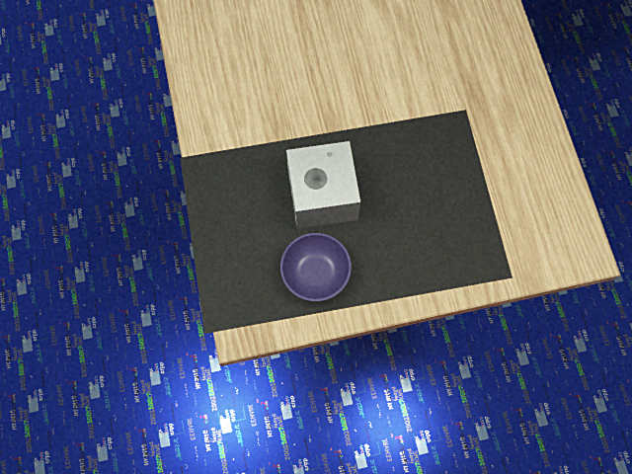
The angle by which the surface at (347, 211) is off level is 90 deg.
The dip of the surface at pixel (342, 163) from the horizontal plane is 0 deg.
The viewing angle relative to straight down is 18 deg.
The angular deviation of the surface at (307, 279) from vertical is 89 deg.
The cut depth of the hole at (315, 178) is 4.3 cm.
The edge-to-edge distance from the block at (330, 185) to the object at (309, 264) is 1.9 cm.
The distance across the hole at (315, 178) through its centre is 3.2 cm.
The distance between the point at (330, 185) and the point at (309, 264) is 11.8 cm.
